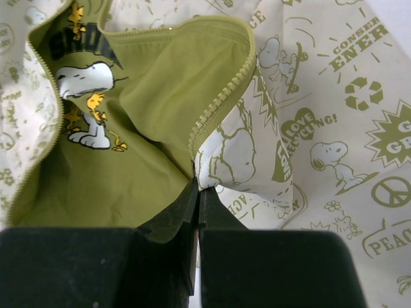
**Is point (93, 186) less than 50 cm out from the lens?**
yes

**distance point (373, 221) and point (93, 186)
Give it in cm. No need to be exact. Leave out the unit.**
36

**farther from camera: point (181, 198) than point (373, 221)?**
no

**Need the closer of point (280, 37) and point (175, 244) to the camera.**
point (175, 244)

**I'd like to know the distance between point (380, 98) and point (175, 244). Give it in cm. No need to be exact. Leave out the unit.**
34

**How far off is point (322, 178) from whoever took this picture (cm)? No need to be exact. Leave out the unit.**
32

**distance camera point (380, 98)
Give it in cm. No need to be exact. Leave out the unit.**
30

